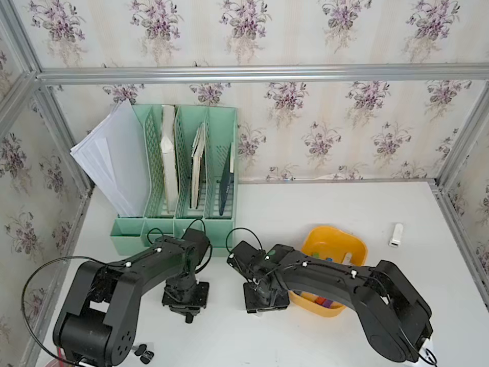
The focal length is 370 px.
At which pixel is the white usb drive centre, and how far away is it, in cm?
(247, 322), 92.4 cm
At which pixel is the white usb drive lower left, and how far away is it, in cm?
(187, 358), 102.6 cm
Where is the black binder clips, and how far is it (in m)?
(146, 358), 0.858 m
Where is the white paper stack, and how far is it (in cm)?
(116, 155), 96.5 cm
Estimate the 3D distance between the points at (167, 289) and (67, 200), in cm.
52.4
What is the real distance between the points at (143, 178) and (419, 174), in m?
0.911
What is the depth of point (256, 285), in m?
0.716
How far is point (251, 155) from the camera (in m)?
1.206
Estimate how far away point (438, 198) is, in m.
1.223
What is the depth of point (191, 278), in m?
0.798
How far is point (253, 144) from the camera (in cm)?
117.2
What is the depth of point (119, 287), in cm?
51.0
